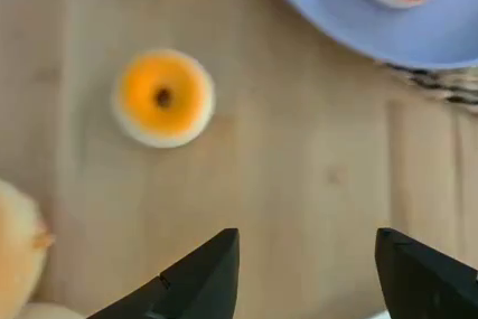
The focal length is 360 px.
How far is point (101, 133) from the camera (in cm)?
18.5
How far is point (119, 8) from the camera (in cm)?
19.1
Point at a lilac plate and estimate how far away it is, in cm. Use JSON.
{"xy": [464, 29], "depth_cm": 20.8}
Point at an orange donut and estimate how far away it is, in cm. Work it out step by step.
Location: (162, 100)
Edges: (120, 77), (208, 121)
Size in pixels = sqrt((208 - 120)^2 + (121 - 77)^2) = 98 px
Physical size: about 4.5 cm
Depth = focal length * physical size / size in pixels = 360 * 4.5 / 98 = 16.5 cm
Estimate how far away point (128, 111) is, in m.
0.17
